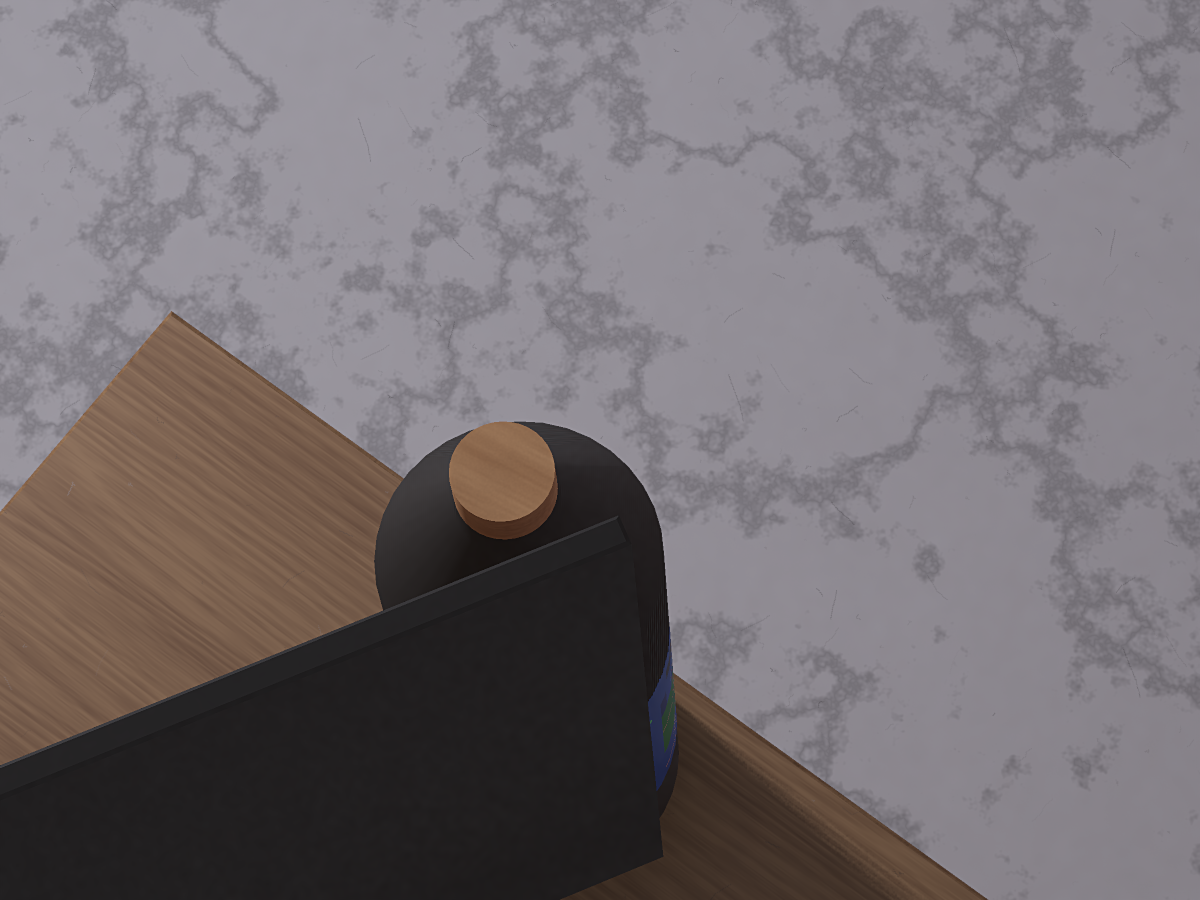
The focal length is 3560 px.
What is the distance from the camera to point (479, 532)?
1.016 meters

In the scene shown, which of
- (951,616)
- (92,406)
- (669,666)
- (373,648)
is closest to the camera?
(373,648)

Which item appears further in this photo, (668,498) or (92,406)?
(668,498)

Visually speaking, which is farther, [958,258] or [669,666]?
[958,258]

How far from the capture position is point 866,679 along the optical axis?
87.30 inches

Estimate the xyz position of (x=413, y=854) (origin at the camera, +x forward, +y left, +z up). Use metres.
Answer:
(1.018, 0.053, -0.116)

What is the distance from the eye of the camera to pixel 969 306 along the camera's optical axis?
7.543 feet

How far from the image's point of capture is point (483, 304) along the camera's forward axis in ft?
7.589

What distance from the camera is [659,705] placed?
1.168m

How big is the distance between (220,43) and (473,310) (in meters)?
0.260

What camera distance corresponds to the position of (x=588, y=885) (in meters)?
1.137

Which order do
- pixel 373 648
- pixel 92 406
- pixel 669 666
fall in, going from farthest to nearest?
pixel 92 406
pixel 669 666
pixel 373 648

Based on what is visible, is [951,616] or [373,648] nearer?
[373,648]

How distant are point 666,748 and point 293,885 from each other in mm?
255

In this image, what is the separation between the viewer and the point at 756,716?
221.2 centimetres

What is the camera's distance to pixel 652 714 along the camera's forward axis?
3.813 feet

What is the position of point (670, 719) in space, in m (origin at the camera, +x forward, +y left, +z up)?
(1.213, -0.024, -0.092)

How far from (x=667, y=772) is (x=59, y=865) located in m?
0.397

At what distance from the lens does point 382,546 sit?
1077 mm

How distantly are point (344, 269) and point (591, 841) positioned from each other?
127.2 centimetres

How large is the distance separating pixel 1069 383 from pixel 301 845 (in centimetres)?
137.8

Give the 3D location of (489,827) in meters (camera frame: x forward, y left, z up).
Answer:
(1.024, 0.032, -0.109)

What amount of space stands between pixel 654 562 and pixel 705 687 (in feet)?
3.787
